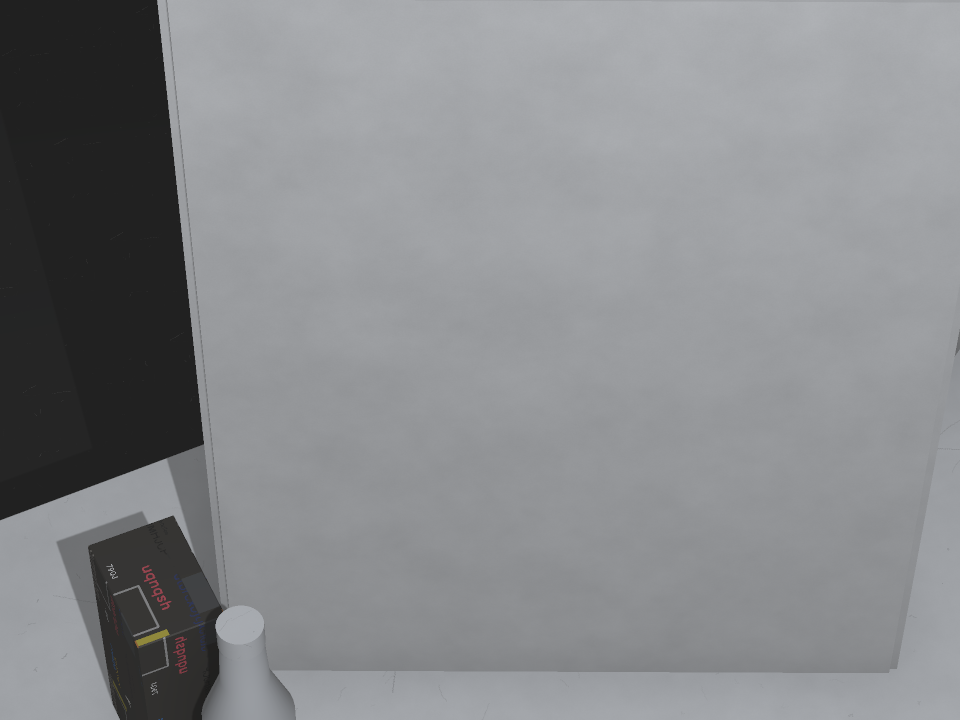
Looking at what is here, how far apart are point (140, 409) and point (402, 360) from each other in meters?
1.35

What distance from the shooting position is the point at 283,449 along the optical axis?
1866 mm

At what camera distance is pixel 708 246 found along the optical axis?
172.6cm

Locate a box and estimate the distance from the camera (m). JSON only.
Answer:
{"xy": [155, 623], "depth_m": 1.849}

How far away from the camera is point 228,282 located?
5.744ft

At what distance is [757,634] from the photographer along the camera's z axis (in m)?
2.01

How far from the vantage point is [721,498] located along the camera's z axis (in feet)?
6.24

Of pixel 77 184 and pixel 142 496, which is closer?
pixel 142 496

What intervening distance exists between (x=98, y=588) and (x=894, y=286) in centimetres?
56.2

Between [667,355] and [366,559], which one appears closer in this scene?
[667,355]

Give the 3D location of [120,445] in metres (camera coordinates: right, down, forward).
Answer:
(-0.383, 0.091, 3.082)

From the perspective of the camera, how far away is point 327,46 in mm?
1609

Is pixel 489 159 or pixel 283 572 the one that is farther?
pixel 283 572

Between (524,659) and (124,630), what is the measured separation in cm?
31.3

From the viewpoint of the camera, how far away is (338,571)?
1961 millimetres

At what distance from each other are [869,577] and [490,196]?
44.5 cm

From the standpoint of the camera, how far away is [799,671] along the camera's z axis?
2.04 meters

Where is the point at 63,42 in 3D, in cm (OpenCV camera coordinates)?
(-50.6, -38.6, 351.3)
